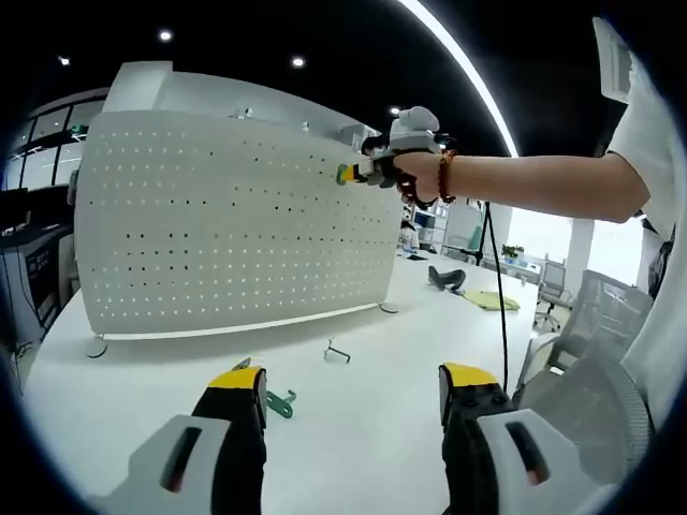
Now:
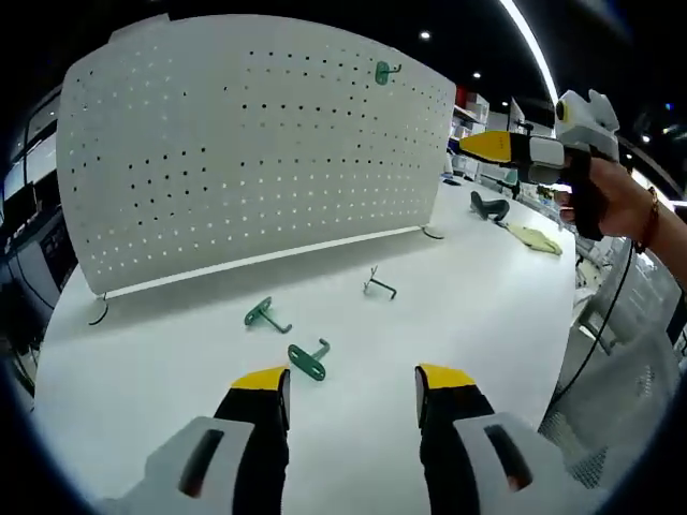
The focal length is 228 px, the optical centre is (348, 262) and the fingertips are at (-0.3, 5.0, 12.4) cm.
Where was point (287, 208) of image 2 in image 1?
[263, 289]
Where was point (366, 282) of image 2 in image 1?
[325, 350]
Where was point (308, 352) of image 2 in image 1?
[280, 397]
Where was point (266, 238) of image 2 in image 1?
[245, 312]
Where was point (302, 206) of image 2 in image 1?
[275, 288]
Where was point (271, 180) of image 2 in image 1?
[251, 266]
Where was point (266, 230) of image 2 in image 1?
[246, 305]
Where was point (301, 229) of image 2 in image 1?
[273, 306]
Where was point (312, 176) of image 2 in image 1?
[285, 263]
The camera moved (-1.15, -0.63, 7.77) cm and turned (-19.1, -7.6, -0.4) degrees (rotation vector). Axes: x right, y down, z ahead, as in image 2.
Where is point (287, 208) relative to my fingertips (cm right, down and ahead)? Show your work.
Same point in image 1: (263, 289)
Lens distortion: small
With the camera's turn undone = (263, 289) rotated by (19.1, 7.6, 0.4) degrees = (295, 212)
Parallax in x = 295 - 287 = 8 px, too small to triangulate
Depth: about 32.3 cm
Right of the camera: about -9.2 cm
Down from the camera: about -8.0 cm
From the fingertips = (right, down, depth) - fingertips = (-9.2, -8.0, 32.3) - (-0.3, 5.0, 12.4) = (-8.9, -13.0, 19.9) cm
Between the fingers? no
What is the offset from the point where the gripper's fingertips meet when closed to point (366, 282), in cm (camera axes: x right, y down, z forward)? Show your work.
Same point in image 1: (325, 350)
Lens distortion: too large to triangulate
Depth: about 31.4 cm
Right of the camera = (x - centre x) * depth / focal length = (366 - 348) * 31.4 / 228 = 2.5 cm
Down from the camera = (y - centre y) * depth / focal length = (282 - 262) * 31.4 / 228 = 2.8 cm
From the fingertips = (right, down, depth) - fingertips = (2.5, 2.8, 31.4) - (-0.3, 5.0, 12.4) = (2.8, -2.2, 19.0) cm
Between the fingers? no
